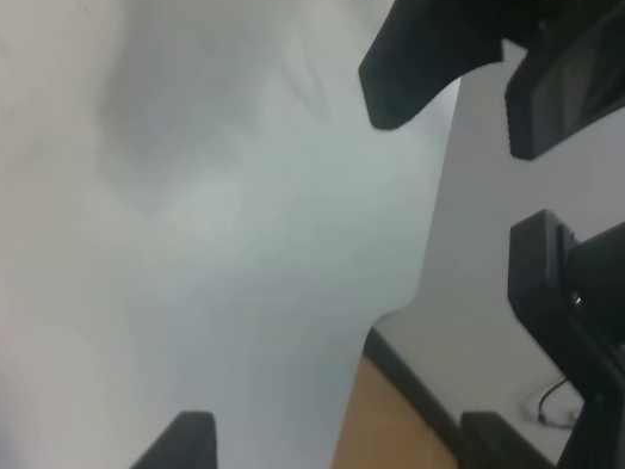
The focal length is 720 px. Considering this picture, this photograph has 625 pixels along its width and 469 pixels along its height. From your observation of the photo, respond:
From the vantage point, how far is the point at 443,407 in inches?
65.40

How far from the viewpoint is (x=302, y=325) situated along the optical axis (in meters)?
0.27

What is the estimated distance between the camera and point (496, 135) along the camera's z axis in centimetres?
132.2

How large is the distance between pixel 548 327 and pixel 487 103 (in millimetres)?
970

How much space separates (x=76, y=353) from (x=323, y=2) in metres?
0.27

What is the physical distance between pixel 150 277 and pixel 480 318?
1373mm

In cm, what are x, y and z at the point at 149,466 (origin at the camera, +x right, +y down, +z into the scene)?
(-2.0, 2.9, 9.1)

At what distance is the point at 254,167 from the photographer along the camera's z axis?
11.11 inches

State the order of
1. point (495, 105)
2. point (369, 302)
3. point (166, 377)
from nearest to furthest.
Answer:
point (166, 377)
point (369, 302)
point (495, 105)

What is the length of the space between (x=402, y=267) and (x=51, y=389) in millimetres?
199

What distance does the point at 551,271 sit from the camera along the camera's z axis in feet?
1.30

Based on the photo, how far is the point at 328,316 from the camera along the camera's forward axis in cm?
28.0

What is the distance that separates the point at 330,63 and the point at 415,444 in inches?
55.47

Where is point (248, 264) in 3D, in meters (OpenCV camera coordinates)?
(-0.023, 0.011, 0.255)

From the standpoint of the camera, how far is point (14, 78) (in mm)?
208

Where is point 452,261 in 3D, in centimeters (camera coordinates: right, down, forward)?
(28.7, 5.6, 147.4)

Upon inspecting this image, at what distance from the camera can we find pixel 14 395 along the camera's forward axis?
0.554ft

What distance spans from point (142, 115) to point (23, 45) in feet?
0.14

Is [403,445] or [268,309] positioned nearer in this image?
[268,309]

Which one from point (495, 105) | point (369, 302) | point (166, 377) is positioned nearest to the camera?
point (166, 377)

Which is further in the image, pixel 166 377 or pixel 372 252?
pixel 372 252

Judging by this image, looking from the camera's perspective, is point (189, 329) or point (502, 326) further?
point (502, 326)

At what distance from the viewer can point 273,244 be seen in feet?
0.89
